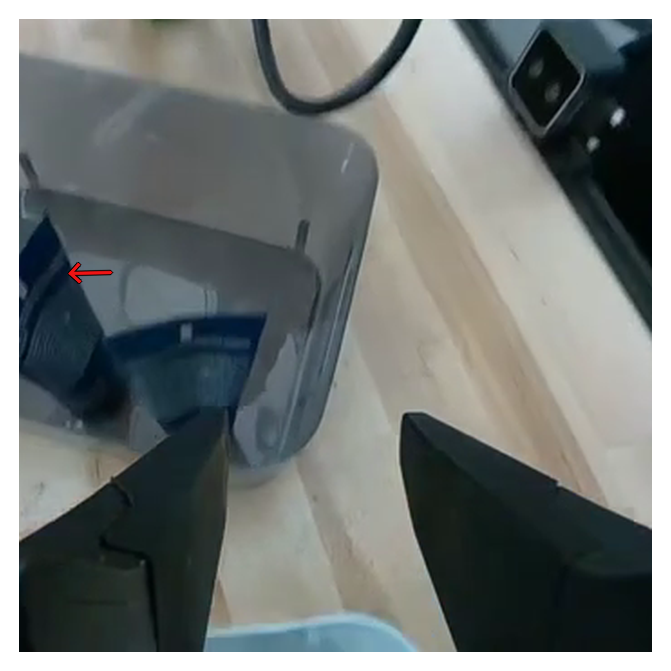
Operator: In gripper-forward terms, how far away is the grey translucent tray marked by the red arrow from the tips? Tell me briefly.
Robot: About 9.4 centimeters along the axis.
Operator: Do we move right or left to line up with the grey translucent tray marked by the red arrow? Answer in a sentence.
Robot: The answer is left.
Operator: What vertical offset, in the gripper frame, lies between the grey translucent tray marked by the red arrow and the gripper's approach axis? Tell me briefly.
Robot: 0.7 centimeters up.
